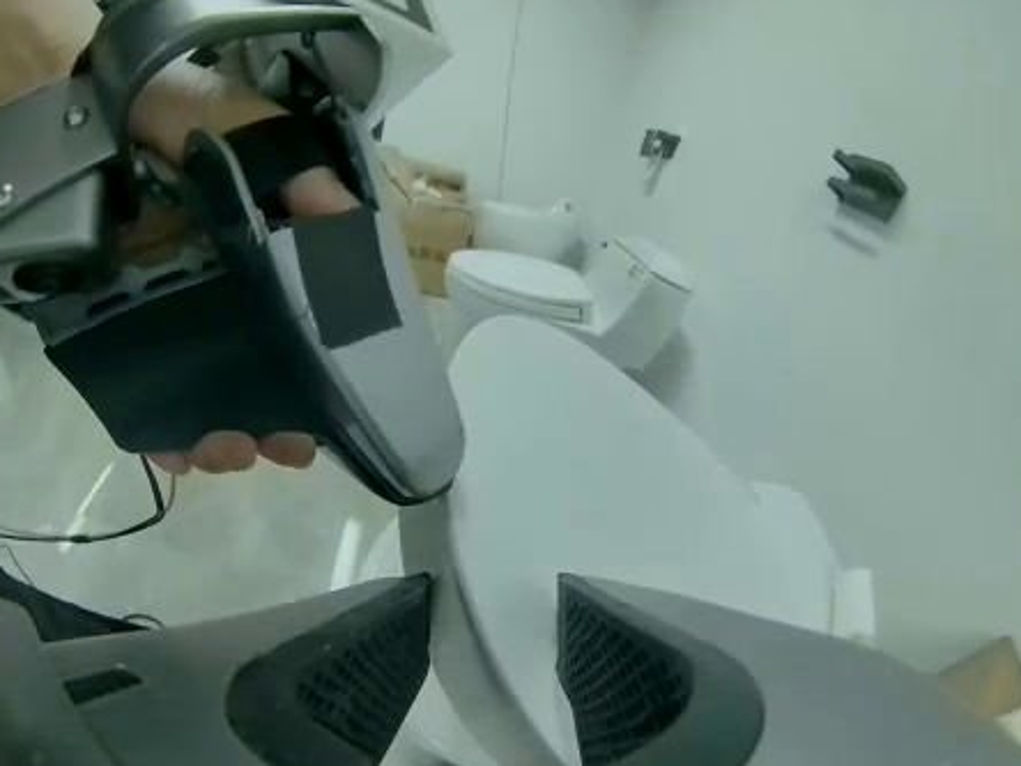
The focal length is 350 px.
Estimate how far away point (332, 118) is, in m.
0.063
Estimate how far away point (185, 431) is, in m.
0.076
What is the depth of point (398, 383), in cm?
7.7
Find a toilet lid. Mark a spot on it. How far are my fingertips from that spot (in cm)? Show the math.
Where the fingertips would meet: at (473, 572), depth ≈ 10.7 cm
Toilet lid: at (520, 281), depth ≈ 99.4 cm
Ahead = object depth − fingertip depth = 99.4 − 10.7 = 88.7 cm
Right of the fingertips ≈ 8.5 cm
Down from the fingertips ≈ -43.3 cm
Straight-line distance = √(ahead² + right² + down²) = √(88.7² + 8.5² + (-43.3)²) = 99.1 cm
